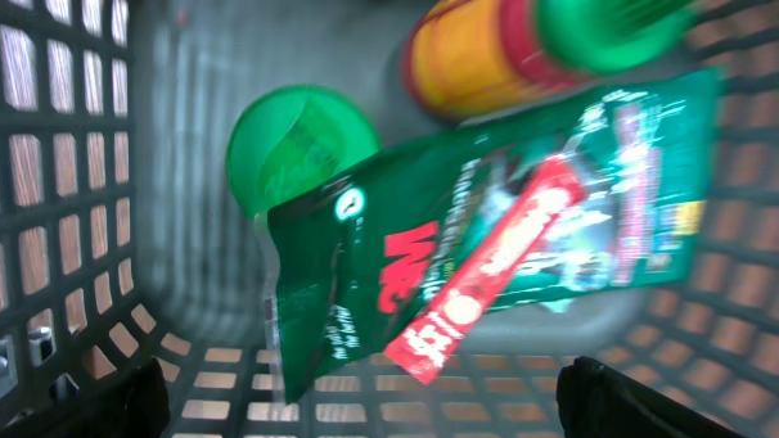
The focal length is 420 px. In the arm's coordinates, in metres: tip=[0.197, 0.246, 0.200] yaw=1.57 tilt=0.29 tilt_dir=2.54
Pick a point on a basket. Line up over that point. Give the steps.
Basket: pixel (108, 278)
Spot straight below the gripper: (321, 223)
Error right in the image ≈ -0.116 m
Error up in the image ≈ -0.019 m
Image right, in the arm's axes = (cos(yaw), sin(yaw)) = (cos(1.57), sin(1.57)) = (0.001, 1.000)
Image up, in the arm's axes = (-sin(yaw), cos(yaw)) = (-1.000, 0.001)
Move = error right × image right + error up × image up = -0.116 × (0.001, 1.000) + (-0.019) × (-1.000, 0.001) = (0.019, -0.116) m
Target = tip + move = (0.197, 0.246) + (0.019, -0.116) = (0.216, 0.130) m
Distance to move = √(0.019² + (-0.116)²) = 0.118 m
Lined up before the move (within 0.02 m)? 0.118 ≥ 0.02, so no
